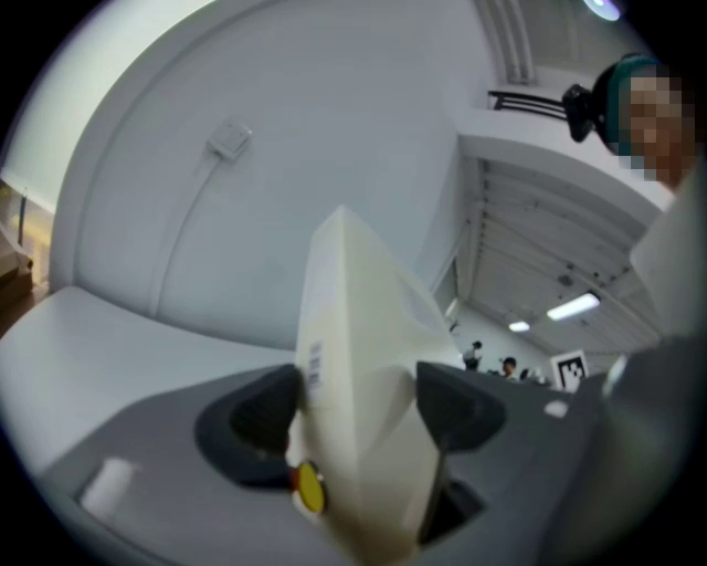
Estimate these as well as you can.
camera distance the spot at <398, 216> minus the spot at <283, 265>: 29.0 centimetres
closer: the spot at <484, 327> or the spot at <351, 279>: the spot at <351, 279>
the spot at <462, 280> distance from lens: 338.5 centimetres
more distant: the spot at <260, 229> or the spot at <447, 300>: the spot at <447, 300>
